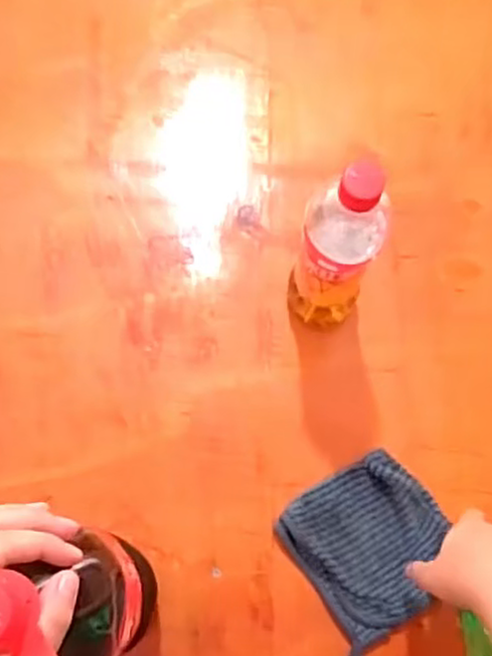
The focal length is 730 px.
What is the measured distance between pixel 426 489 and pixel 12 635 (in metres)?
0.43

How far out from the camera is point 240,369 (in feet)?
2.25

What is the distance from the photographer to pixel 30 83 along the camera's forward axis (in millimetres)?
762

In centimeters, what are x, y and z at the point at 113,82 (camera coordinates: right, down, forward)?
(-12.8, -22.9, 76.7)

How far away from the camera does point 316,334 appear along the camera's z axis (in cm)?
69.2

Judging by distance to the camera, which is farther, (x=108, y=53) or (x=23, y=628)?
(x=108, y=53)

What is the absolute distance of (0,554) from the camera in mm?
343

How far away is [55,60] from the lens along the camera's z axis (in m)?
0.77

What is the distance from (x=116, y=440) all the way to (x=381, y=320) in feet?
0.89

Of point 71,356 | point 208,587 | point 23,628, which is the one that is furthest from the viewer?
point 71,356

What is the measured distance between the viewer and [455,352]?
2.281 ft

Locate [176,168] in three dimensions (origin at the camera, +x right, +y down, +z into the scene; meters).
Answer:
(-0.067, -0.147, 0.746)

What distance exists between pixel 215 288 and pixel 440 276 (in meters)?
0.22

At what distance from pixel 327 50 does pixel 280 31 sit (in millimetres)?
50

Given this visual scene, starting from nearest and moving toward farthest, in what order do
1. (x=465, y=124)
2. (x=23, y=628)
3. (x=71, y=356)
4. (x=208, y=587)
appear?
(x=23, y=628), (x=208, y=587), (x=71, y=356), (x=465, y=124)

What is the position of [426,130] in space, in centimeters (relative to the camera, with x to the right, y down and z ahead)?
(17.7, -18.5, 75.8)

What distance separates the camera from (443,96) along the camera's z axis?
0.77 metres

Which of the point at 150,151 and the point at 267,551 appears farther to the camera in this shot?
the point at 150,151

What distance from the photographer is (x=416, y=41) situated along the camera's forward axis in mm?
790

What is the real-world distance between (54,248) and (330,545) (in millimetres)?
376

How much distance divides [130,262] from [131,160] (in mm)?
104

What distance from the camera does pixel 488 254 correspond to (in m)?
0.72
